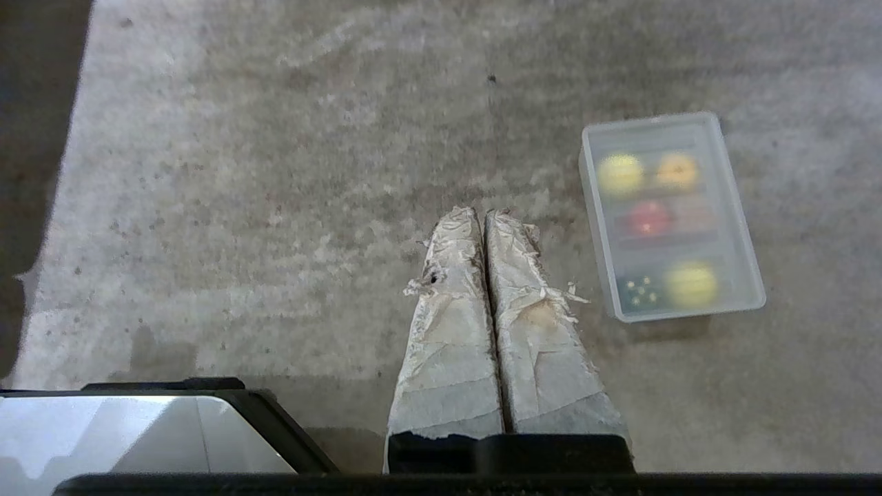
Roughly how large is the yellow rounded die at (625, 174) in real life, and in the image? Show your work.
Actual span ~ 6.5 cm
Endpoints: (597, 178), (643, 172)
Span in the image = sqrt((643 - 597)**2 + (178 - 172)**2) = 46 px
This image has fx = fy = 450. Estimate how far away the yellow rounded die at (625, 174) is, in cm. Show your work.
Depth = focal length * actual span / span in the image = 450 * 6.5 / 46 = 63.6 cm
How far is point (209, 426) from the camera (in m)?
0.39
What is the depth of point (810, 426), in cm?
58.8
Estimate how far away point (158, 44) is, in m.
0.80
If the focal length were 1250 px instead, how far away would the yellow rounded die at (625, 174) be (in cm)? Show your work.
Depth = focal length * actual span / span in the image = 1250 * 6.5 / 46 = 176.6 cm
